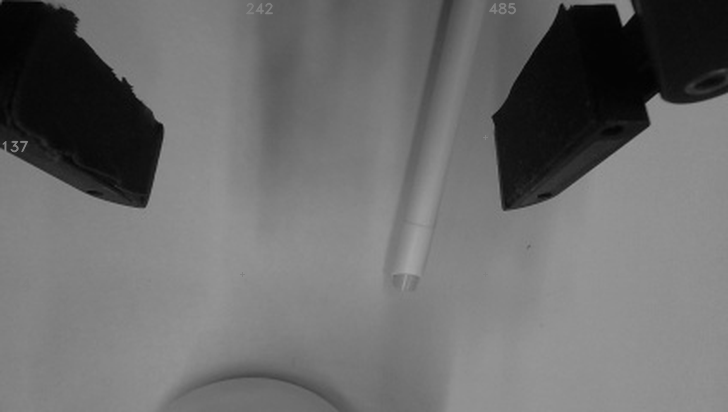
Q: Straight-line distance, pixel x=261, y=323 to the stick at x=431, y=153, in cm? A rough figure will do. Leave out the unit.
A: 10
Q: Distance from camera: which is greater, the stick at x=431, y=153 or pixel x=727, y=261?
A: pixel x=727, y=261
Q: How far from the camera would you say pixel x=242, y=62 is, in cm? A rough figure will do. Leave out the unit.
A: 15
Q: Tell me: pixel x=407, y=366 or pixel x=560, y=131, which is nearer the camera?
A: pixel x=560, y=131
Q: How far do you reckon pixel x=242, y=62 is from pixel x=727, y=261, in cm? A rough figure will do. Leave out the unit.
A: 24
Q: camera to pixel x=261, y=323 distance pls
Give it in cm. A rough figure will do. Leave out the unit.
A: 16
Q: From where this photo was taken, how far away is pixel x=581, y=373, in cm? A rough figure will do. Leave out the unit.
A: 18
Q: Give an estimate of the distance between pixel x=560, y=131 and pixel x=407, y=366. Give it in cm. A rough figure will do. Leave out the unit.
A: 13
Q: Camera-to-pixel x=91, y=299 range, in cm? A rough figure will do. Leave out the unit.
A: 15
